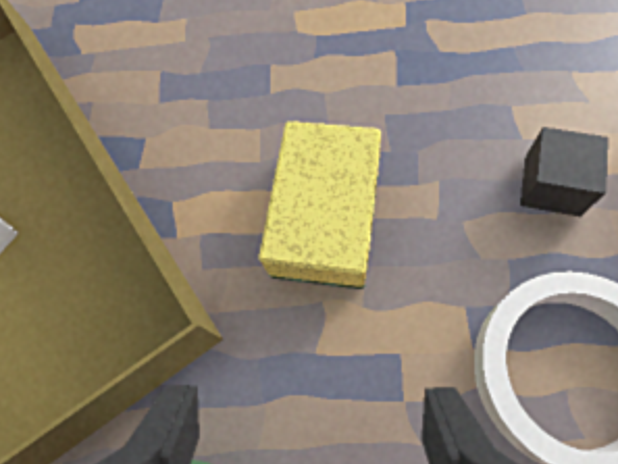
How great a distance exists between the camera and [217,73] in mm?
370

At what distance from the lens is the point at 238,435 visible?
0.286m

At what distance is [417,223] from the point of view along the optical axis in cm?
31.7

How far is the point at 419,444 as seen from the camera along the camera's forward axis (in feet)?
0.905

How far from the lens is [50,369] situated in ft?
1.003

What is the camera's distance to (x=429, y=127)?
1.110 feet

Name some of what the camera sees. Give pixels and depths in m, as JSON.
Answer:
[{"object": "cube", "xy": [564, 171], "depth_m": 0.281}, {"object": "sponge", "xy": [321, 204], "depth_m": 0.287}]

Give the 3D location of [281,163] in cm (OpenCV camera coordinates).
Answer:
(-1.5, -4.1, 29.8)

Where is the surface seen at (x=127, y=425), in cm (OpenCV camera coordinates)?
(-10.0, 10.6, 29.4)

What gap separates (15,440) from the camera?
29.4 cm

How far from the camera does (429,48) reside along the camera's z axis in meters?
0.360
